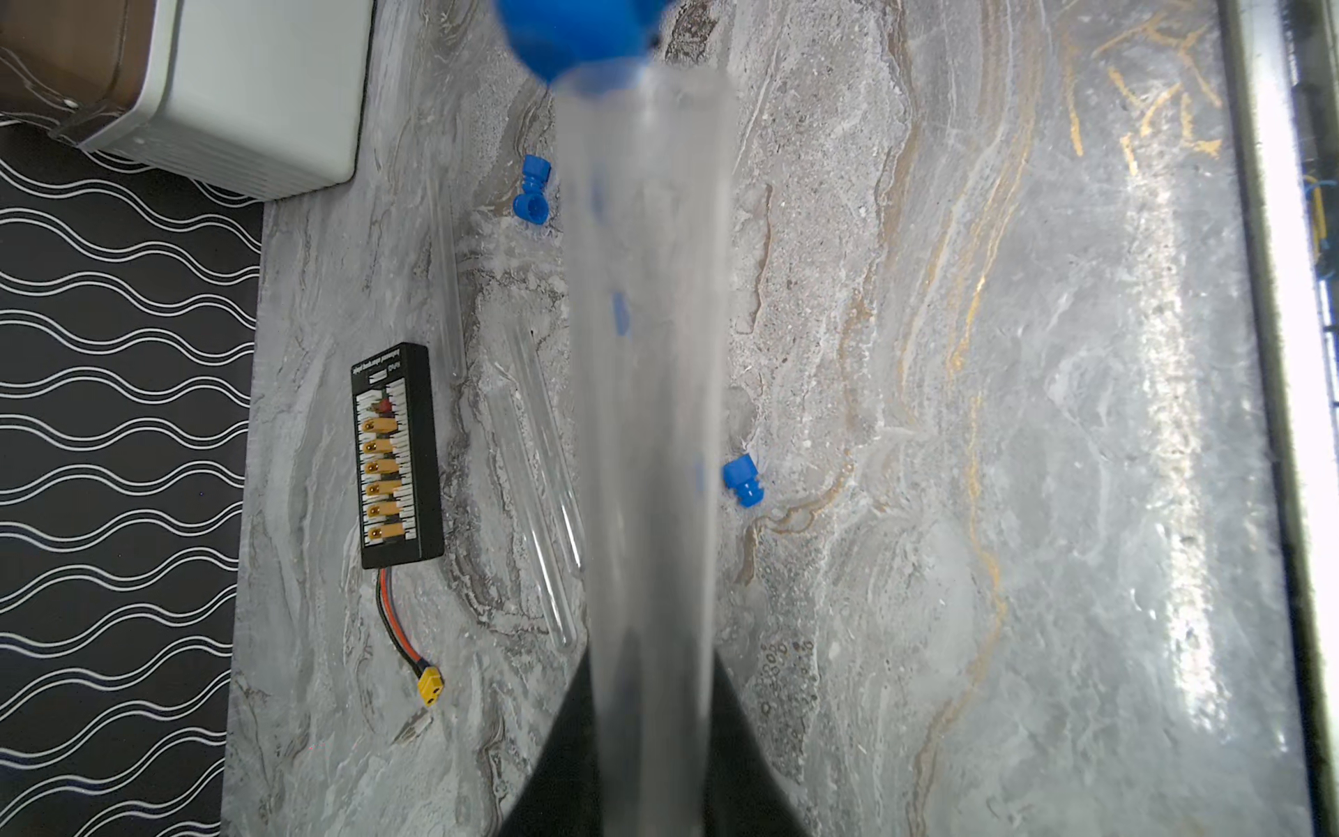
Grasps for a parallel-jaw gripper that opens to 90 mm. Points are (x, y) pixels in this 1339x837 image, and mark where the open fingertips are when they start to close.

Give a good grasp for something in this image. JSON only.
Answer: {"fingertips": [[519, 252], [552, 130]]}

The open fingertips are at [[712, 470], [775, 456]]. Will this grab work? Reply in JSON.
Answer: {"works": true}

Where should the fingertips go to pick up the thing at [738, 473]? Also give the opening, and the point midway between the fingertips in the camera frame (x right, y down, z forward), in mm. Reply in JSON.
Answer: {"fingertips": [[713, 491], [783, 469]], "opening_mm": 36, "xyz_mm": [40, 38, 220]}

